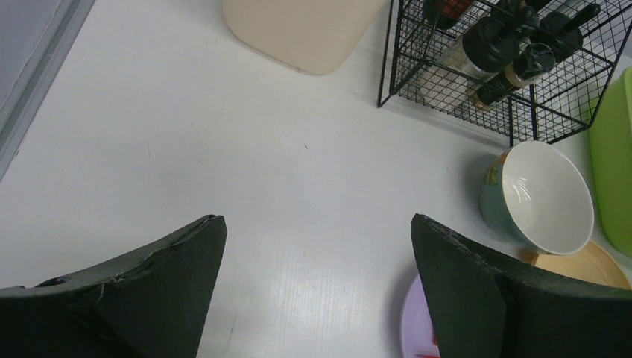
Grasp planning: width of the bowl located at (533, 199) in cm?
14.6cm
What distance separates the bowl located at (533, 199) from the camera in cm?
48.5cm
